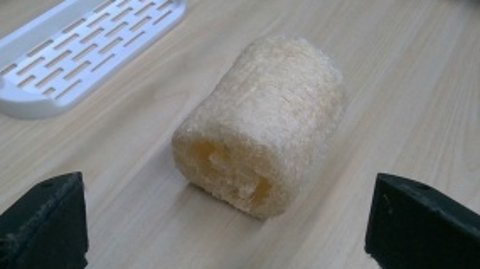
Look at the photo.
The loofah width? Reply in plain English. Approximately 5.6cm.
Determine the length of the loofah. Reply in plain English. Estimated 8.7cm.
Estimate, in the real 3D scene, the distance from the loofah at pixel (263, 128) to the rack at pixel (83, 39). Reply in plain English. Approximately 17.4cm.
